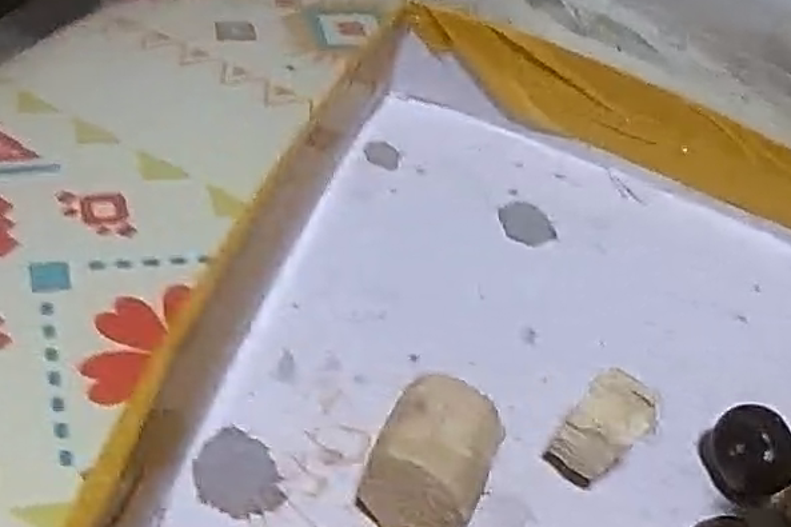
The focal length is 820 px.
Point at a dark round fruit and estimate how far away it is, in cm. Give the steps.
Position in the image: (750, 455)
Opposite edges: (711, 479), (788, 428)
Size in the image = sqrt((788 - 711)**2 + (479 - 428)**2) = 92 px
Real size ~ 2.7 cm
Depth = focal length * real size / size in the image = 820 * 2.7 / 92 = 24.1 cm
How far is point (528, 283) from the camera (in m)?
0.27
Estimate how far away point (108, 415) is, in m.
0.19
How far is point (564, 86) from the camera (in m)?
0.32
